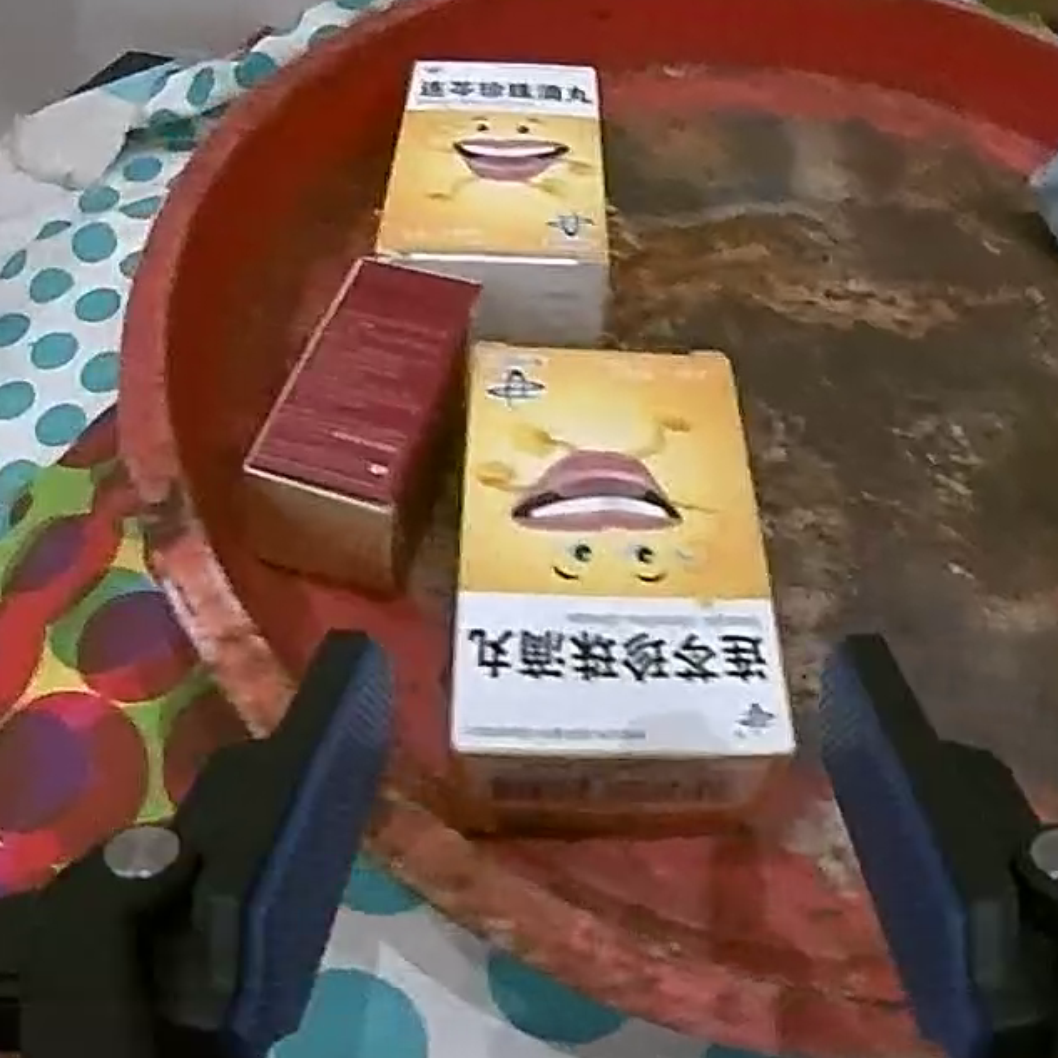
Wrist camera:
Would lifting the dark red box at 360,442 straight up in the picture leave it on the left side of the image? yes
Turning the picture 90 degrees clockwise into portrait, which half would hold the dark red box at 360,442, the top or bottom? top
